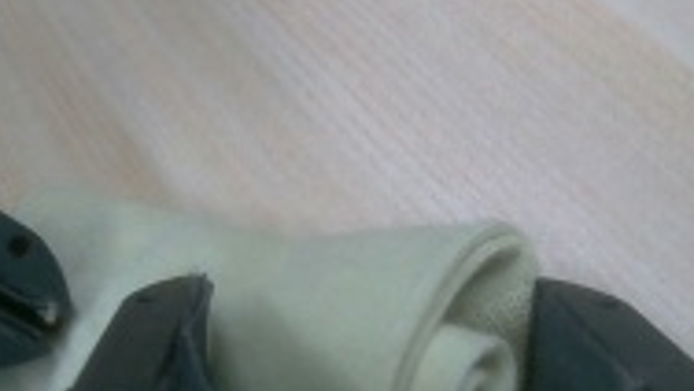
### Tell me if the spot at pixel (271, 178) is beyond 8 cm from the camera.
Yes.

